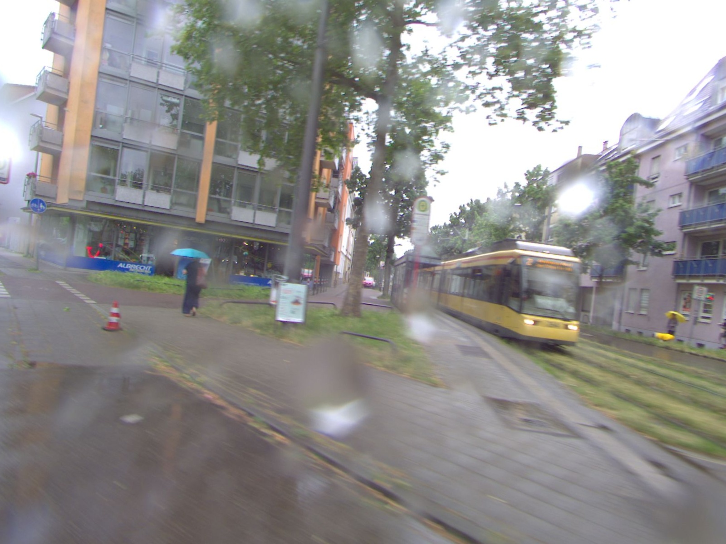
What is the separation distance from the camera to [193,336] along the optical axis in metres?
8.96

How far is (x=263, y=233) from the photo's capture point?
24.0 meters

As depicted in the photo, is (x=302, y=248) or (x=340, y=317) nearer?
(x=302, y=248)

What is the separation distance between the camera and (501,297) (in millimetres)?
14448

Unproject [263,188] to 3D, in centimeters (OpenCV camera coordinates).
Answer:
(-544, -439, 2509)

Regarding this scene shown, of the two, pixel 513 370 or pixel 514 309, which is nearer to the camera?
pixel 513 370

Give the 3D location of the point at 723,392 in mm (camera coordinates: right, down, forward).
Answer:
(8146, 2618, 9567)

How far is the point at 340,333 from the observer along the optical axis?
1022cm

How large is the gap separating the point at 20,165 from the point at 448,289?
1787 centimetres

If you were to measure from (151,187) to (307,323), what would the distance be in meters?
15.8

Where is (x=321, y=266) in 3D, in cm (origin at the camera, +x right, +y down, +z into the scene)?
(-395, -47, 4392)

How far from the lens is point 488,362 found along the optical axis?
30.1 ft

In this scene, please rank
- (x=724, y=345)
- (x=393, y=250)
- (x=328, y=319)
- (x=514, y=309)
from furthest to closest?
(x=393, y=250)
(x=724, y=345)
(x=514, y=309)
(x=328, y=319)

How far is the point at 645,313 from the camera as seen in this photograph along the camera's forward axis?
1071 inches

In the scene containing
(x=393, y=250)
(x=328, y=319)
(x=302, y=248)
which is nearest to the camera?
(x=302, y=248)

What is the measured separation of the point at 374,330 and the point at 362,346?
2.68 metres

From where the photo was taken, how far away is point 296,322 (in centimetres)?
1045

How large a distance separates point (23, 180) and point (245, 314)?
17.6 feet

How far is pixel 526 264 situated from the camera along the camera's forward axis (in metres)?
13.7

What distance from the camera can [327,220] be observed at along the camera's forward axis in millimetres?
36506

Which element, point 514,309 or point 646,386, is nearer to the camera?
point 646,386

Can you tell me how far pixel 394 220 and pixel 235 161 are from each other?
11.5m

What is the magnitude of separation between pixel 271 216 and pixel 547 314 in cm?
1543
